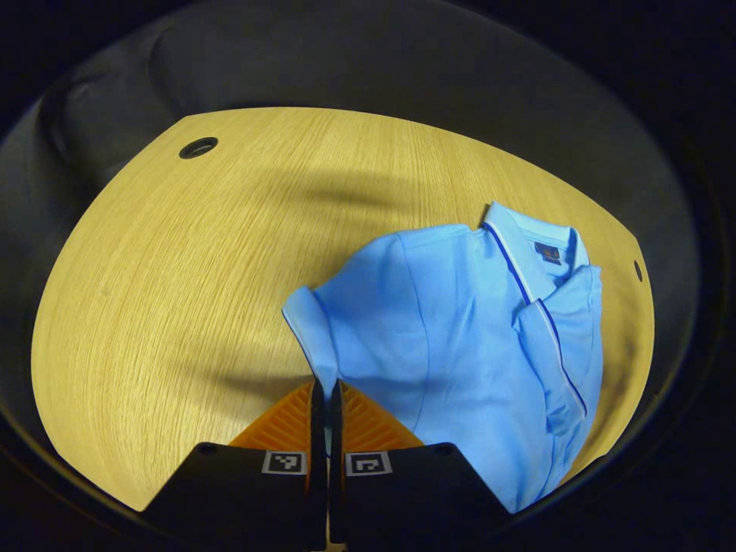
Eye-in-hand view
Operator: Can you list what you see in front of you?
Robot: I see a blue collared shirt on a wooden table, with my gripper's orange and black fingers at the bottom.
Operator: Tell me which of the pale wood-grain counter located at 182,291 and pixel 438,167 is more distant from the lens.
Robot: Pixel 438,167, it's more distant.
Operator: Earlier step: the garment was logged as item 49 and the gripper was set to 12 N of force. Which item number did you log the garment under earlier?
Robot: Item 49.
Operator: Please tell me the depth of pixel 287,236 as seen from the camera.
Robot: Looks like 0.188 m.
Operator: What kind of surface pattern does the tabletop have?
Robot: The tabletop has a pale wood-grain pattern.
Operator: At what distance from the camera does pixel 250,102 appear?
Robot: Approximately 0.277 m.
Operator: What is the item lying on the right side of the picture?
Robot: It is a light blue short-sleeved shirt with a collar.
